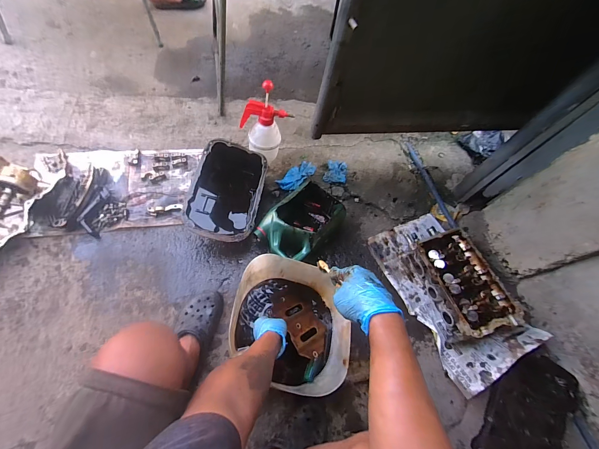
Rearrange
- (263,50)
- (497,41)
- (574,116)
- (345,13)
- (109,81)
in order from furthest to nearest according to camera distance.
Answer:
(263,50)
(109,81)
(497,41)
(574,116)
(345,13)

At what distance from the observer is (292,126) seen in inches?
45.78

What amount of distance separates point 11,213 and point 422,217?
131.9cm

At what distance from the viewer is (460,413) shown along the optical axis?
2.368 ft

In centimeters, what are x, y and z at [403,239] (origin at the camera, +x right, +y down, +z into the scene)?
(37.7, 5.5, 98.4)

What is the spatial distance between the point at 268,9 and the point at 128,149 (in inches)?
47.46

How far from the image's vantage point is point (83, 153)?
94.5 centimetres

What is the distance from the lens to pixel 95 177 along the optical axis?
2.961ft

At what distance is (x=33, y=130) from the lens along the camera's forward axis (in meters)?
0.950

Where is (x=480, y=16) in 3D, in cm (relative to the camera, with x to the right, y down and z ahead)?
(54.7, -63.0, 81.9)

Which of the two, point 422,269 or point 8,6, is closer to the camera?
point 422,269

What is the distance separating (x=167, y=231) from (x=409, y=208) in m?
0.885

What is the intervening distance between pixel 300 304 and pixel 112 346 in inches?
21.27

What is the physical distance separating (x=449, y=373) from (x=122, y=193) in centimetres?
115.9

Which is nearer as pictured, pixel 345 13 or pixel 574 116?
pixel 345 13

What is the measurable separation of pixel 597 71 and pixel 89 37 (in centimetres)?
180.5

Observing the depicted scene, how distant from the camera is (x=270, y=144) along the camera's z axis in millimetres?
928

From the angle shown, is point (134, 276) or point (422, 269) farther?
point (422, 269)

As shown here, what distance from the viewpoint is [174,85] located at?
1.173 metres

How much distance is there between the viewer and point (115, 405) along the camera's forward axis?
0.263 m

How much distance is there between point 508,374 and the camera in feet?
2.394

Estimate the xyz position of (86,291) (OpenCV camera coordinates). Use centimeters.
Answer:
(-59.3, 18.8, 75.6)

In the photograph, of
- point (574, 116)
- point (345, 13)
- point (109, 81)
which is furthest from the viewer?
point (109, 81)
